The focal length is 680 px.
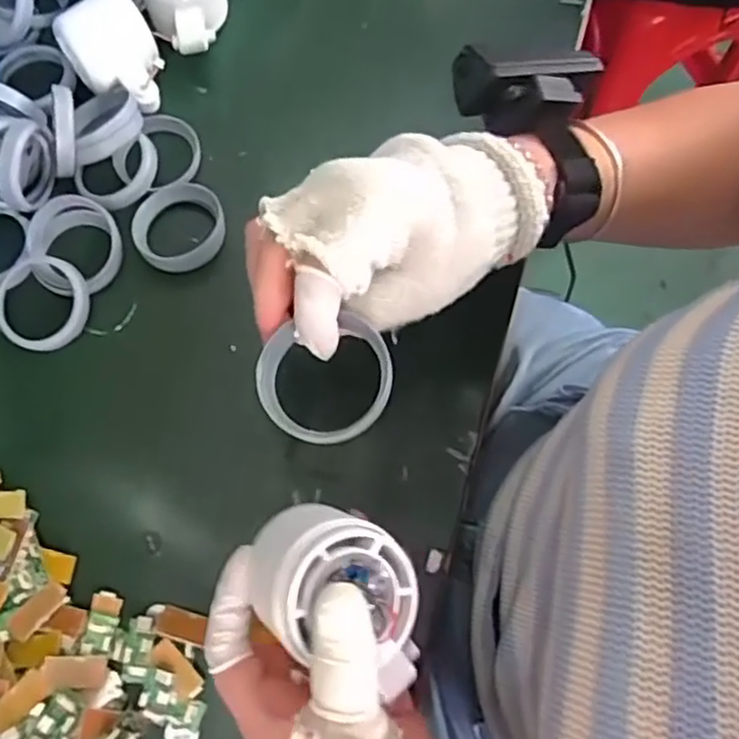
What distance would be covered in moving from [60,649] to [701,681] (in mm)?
294

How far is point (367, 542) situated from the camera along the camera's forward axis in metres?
0.277

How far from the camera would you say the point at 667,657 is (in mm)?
260

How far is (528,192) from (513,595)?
0.212 m

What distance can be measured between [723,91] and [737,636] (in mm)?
295

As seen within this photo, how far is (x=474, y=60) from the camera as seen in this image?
0.337 m

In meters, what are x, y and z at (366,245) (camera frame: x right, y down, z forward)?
(-0.003, -0.052, 0.281)

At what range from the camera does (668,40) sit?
1050 mm

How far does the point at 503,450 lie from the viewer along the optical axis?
51.8cm

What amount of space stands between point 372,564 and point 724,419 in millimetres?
140

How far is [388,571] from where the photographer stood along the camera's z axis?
0.280 m

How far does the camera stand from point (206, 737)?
0.355 metres

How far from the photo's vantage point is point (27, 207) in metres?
0.415

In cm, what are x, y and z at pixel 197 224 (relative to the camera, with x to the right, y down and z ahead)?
(-11.9, -10.0, 44.4)

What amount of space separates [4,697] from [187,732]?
3.71 inches

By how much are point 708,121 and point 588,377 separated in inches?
9.35

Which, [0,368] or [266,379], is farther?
[0,368]

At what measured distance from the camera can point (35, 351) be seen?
1.323ft

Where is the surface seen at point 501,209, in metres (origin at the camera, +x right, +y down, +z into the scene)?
(0.057, -0.074, 0.315)
